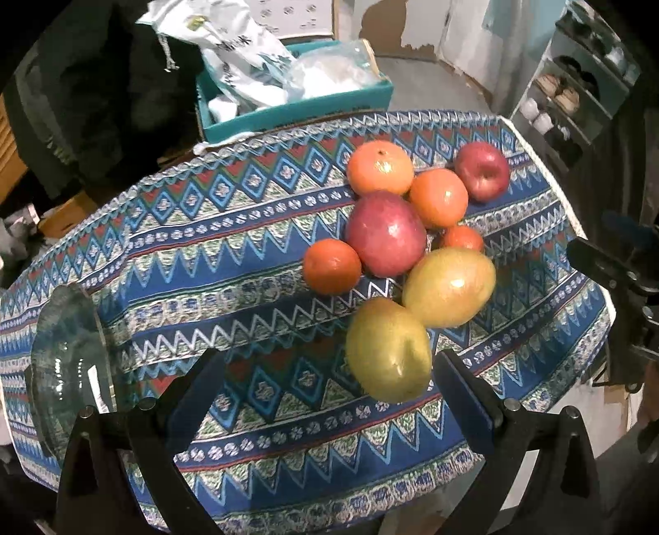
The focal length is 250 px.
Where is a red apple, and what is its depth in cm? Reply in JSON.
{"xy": [385, 231], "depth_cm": 18.0}
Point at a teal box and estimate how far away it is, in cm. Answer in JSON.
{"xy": [376, 97], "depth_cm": 37.0}
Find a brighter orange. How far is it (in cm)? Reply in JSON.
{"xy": [378, 166], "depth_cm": 21.1}
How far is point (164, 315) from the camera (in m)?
0.188
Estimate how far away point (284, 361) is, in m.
0.198
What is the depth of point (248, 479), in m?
0.149
